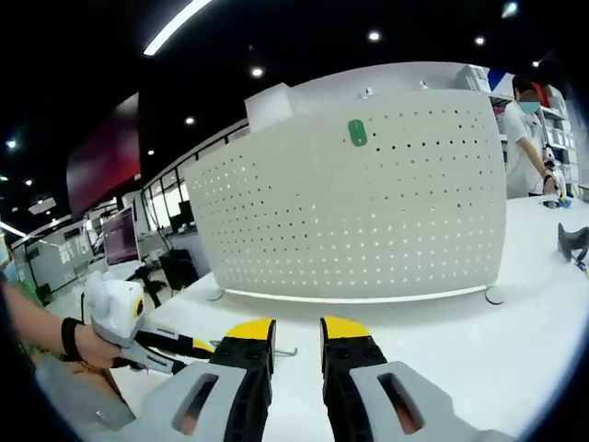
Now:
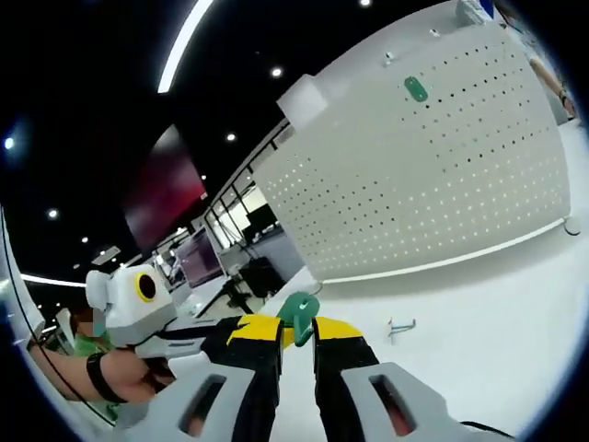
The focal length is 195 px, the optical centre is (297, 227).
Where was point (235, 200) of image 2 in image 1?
[174, 184]
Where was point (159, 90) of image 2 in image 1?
[145, 52]
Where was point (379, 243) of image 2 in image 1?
[290, 268]
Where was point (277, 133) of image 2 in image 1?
[234, 130]
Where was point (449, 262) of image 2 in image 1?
[357, 300]
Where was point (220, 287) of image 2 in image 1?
[132, 272]
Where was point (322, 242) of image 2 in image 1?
[236, 252]
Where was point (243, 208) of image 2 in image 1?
[179, 195]
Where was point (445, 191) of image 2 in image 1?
[370, 234]
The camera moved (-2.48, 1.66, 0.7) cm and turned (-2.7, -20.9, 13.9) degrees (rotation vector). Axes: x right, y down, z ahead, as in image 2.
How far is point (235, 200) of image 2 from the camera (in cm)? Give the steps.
In image 1: (174, 184)
Lens distortion: too large to triangulate
Depth by eye ≈ 567.9 cm
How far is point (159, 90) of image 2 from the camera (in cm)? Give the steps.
In image 1: (145, 52)
Lens distortion: too large to triangulate
Depth by eye ≈ 113.3 cm
